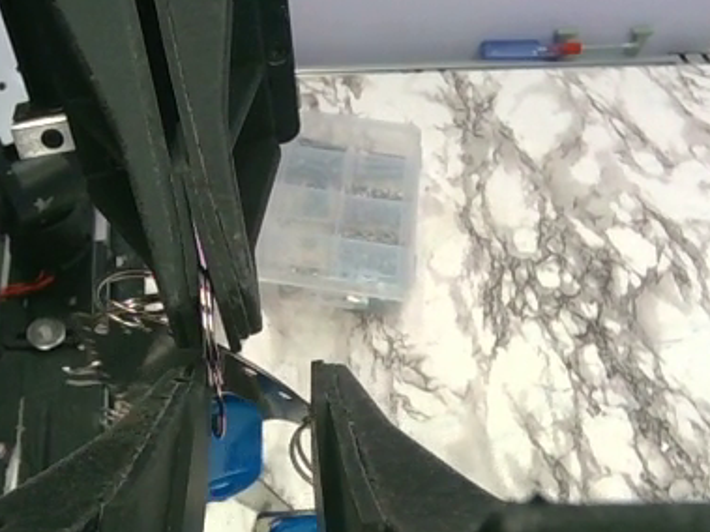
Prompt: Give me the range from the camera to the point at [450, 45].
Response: It's about 90.0 cm away.

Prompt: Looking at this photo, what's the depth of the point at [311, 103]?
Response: About 78.8 cm.

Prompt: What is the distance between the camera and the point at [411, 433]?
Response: Somewhere near 56.9 cm.

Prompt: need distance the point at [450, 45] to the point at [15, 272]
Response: Close to 56.8 cm.

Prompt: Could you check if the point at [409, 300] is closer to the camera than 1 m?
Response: Yes.

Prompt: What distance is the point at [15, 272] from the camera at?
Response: That's 60.3 cm.

